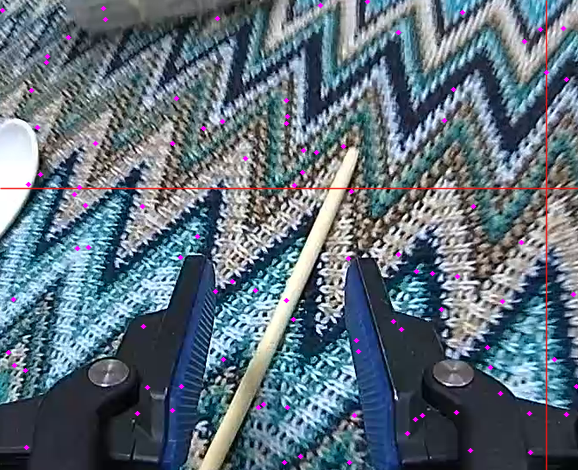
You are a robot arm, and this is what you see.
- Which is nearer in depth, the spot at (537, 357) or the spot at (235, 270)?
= spot at (537, 357)
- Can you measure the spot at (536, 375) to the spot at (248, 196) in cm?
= 12.0
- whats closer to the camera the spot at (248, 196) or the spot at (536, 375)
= spot at (536, 375)
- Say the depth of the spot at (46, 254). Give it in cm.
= 21.0
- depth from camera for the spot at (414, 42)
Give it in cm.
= 21.9
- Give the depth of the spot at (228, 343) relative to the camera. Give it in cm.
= 17.2
